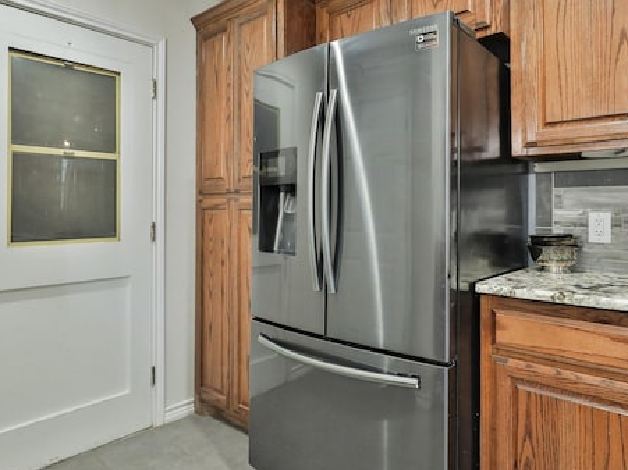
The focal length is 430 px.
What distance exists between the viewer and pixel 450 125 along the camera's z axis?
1.25m

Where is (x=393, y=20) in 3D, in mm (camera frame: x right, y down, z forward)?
(355, -960, 1874)

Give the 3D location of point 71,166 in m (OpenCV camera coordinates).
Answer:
(-1.17, -0.34, 2.16)

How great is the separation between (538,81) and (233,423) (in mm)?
2260

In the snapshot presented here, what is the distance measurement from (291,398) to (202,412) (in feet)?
3.83

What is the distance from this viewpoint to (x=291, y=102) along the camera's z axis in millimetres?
1667

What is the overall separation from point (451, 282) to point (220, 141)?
1.64m

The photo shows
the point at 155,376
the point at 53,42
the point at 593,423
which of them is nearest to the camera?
the point at 593,423

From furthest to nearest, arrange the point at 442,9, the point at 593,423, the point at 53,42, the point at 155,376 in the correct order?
the point at 155,376
the point at 53,42
the point at 442,9
the point at 593,423

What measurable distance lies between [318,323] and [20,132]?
5.25ft

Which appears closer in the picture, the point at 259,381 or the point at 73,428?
the point at 259,381

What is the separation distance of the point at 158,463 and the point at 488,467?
1.52m

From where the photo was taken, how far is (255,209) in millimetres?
1902

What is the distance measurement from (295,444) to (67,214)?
1.51 metres

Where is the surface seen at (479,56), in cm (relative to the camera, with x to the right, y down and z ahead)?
(57, -62, 143)

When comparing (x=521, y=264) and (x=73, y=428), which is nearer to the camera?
(x=521, y=264)

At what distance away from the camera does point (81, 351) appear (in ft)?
7.34

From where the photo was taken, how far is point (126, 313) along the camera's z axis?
239 cm

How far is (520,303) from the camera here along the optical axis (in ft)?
4.34

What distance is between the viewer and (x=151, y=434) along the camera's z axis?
2409mm

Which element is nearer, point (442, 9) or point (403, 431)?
point (403, 431)

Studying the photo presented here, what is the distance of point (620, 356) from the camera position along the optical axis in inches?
45.1

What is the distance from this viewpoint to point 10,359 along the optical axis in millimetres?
2019
